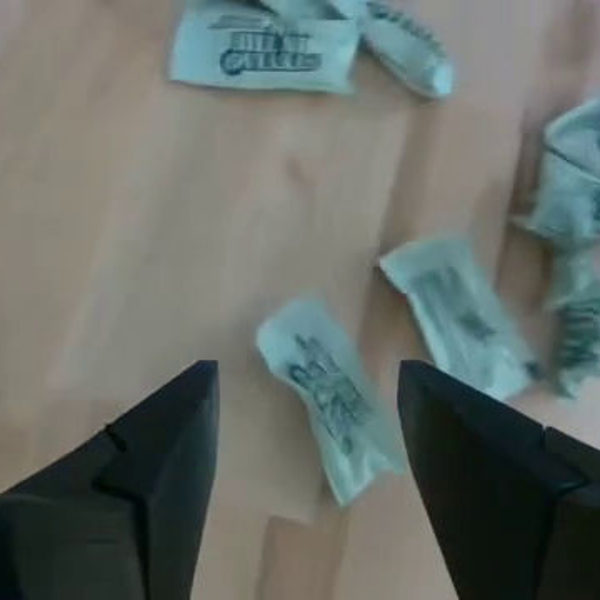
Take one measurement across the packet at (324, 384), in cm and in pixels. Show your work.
Real size ≈ 6.1 cm
Edges: (283, 305), (374, 479)
Size in the image = √((374 - 283)² + (479 - 305)²) = 196 px
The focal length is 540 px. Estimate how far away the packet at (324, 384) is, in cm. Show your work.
Distance from the camera = focal length · real size / size in the image = 540 · 6.1 / 196 = 16.8 cm
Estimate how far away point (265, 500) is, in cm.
16.2
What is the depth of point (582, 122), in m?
0.196
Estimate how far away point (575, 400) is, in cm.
18.5
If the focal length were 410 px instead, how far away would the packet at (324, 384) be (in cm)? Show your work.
Distance from the camera = focal length · real size / size in the image = 410 · 6.1 / 196 = 12.8 cm
